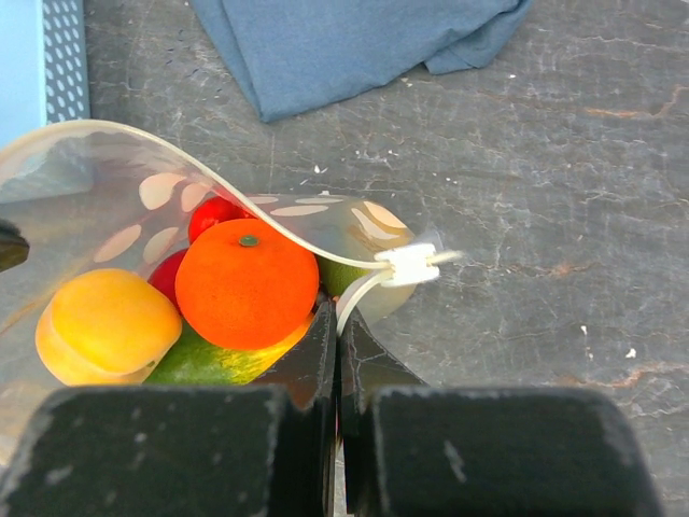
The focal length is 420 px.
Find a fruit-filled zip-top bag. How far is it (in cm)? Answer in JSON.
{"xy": [166, 284], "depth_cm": 23.3}
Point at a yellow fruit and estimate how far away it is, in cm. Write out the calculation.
Pixel: (111, 317)
Opposite edges: (67, 282), (159, 356)
Size in the image = sqrt((159 - 67)^2 + (356 - 282)^2) = 118 px
Physical size: about 5.7 cm
Depth = focal length * physical size / size in the image = 420 * 5.7 / 118 = 20.3 cm
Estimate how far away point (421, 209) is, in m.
0.392
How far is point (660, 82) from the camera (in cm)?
42.7
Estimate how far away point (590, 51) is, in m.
0.430
